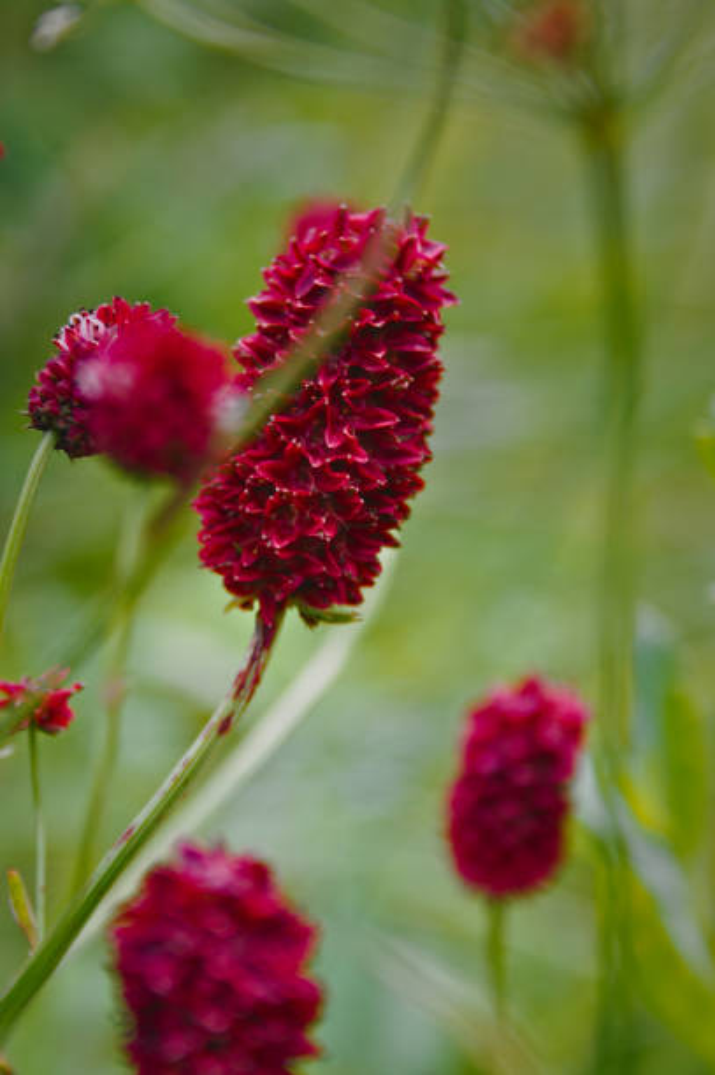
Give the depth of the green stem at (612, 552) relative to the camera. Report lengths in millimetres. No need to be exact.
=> Looking through the camera, the green stem at (612, 552) is about 177 millimetres away.
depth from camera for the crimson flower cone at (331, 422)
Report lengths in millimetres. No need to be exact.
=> From the lens, the crimson flower cone at (331, 422) is about 129 millimetres away.
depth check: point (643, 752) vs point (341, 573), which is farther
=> Of point (643, 752) and point (341, 573), the one farther from the camera is point (643, 752).
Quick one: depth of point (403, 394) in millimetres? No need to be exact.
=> Seen from the camera, point (403, 394) lies at a depth of 131 millimetres.
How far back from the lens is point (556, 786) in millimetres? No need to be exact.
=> Looking through the camera, point (556, 786) is about 177 millimetres away.
